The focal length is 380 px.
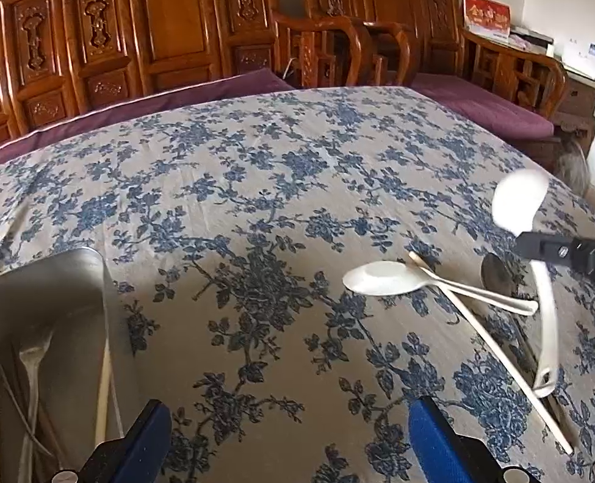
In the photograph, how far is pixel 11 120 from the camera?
93.1 cm

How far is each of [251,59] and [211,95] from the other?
0.28m

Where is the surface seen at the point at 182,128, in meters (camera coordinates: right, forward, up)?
(-0.163, 0.512, 0.168)

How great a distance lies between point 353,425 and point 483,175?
36.3 centimetres

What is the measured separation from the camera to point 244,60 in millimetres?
1170

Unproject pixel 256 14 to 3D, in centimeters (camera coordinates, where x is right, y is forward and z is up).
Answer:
(-13.2, 111.3, 78.8)

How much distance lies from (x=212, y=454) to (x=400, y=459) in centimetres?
10.0

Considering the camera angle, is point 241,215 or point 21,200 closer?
point 241,215

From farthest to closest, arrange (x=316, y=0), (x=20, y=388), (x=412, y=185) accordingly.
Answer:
(x=316, y=0) → (x=412, y=185) → (x=20, y=388)

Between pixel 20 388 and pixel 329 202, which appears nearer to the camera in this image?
pixel 20 388

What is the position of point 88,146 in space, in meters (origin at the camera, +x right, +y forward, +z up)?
(-0.311, 0.496, 0.157)

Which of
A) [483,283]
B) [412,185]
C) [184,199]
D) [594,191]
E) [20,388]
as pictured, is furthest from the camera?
[594,191]

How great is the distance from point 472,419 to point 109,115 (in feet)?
3.63

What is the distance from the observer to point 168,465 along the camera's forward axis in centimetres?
16.2

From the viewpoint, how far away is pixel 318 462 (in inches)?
6.59

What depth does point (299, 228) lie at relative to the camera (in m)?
0.32

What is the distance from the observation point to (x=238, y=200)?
355 mm

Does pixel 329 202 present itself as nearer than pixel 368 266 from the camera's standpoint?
No

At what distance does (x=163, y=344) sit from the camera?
22.5cm

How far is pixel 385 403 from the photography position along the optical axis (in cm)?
19.5

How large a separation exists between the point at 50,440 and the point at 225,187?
0.28 meters

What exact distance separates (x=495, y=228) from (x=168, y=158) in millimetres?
375

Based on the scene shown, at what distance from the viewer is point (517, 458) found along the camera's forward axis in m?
0.16
